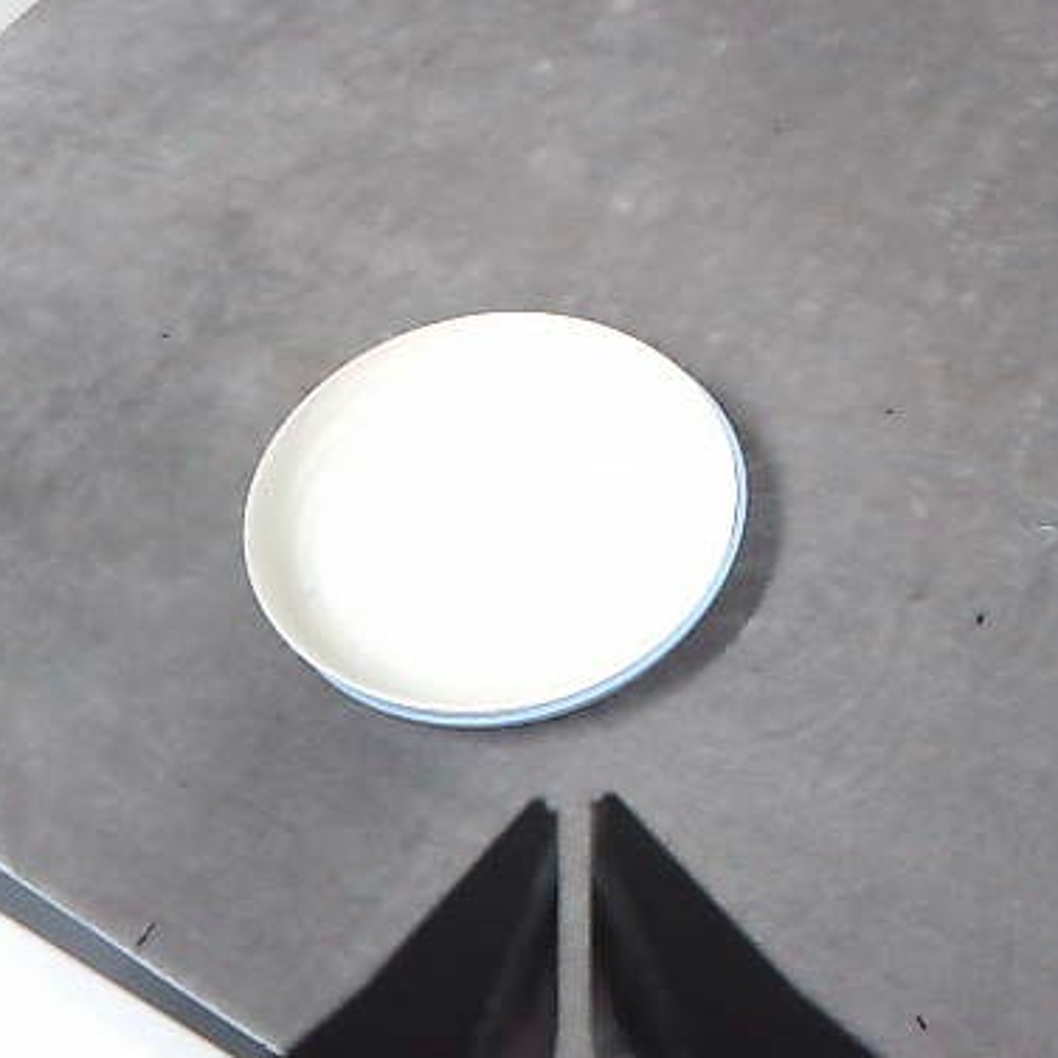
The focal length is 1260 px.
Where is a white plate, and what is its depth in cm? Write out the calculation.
Position in the image: (499, 510)
Edge pixels: (333, 679), (657, 355)
Size in the image = sqrt((657 - 333)^2 + (679 - 355)^2) = 458 px
True size: about 19.4 cm
Depth = focal length * true size / size in the image = 1260 * 19.4 / 458 = 53.4 cm
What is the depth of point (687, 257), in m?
0.619
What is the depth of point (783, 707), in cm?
46.7
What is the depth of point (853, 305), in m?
0.579
